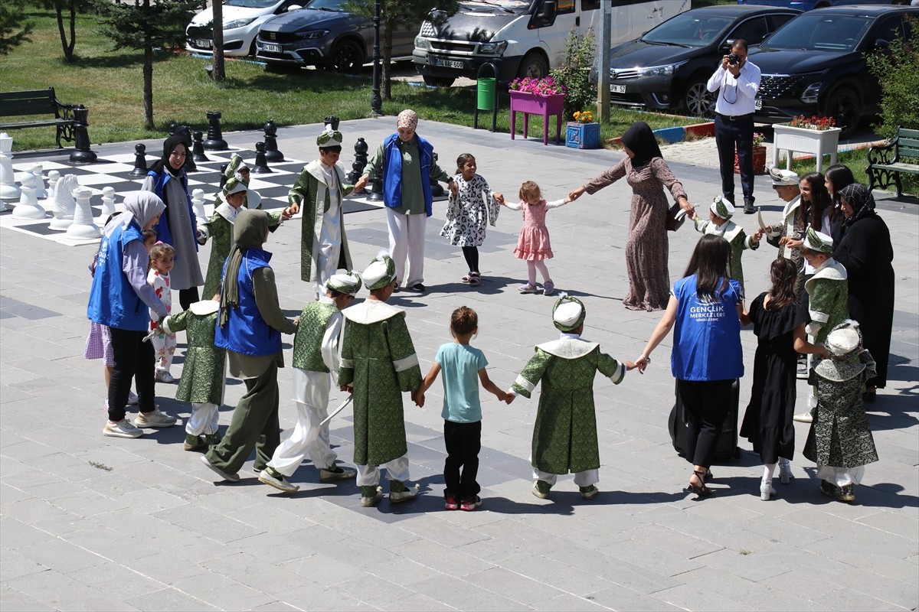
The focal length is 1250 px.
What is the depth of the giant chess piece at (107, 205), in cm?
1453.9
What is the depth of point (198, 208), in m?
13.789
